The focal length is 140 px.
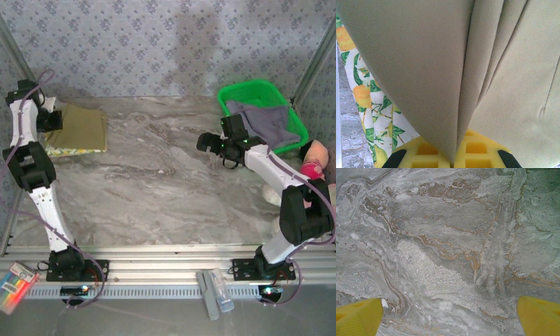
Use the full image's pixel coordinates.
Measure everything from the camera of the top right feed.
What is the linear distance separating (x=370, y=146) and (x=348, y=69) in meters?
0.077

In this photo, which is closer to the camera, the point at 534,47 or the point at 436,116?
the point at 436,116

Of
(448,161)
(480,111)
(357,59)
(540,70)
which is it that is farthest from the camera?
(540,70)

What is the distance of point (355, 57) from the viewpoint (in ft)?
0.396

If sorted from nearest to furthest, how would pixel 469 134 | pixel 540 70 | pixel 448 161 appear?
pixel 448 161
pixel 469 134
pixel 540 70

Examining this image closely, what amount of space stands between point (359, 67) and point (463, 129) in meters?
0.108

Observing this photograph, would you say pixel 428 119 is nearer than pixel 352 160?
Yes

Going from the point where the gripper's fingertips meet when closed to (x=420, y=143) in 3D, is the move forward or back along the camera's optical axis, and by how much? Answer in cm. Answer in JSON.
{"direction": "back", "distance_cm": 2.3}

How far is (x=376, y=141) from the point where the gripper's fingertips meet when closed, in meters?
0.075

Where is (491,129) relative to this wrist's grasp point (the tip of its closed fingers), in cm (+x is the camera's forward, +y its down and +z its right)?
(6.6, 1.8, 4.7)

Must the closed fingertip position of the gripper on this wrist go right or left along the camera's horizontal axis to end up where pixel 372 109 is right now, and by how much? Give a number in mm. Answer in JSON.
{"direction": "left", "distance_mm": 69}

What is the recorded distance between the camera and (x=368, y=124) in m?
0.129

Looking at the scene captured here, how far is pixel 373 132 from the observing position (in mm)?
128

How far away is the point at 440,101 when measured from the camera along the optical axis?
0.068 meters

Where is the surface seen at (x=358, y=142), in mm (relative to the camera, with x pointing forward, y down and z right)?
(182, 78, -123)

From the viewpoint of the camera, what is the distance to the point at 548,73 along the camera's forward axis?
0.179 meters

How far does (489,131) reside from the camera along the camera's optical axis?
15.8cm

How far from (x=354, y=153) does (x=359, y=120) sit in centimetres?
4.7

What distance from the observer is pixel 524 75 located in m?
0.169

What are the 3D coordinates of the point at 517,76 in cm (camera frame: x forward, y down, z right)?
(16.5, -0.9, 8.2)

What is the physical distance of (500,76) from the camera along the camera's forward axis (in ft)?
0.515

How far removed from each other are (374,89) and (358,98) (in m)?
0.021

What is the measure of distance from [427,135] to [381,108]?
0.076m

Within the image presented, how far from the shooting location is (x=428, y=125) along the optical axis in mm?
65

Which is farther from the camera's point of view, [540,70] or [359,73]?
[540,70]

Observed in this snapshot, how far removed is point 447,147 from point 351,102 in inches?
6.51

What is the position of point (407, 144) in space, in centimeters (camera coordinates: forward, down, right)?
(6.8, 3.0, -2.1)
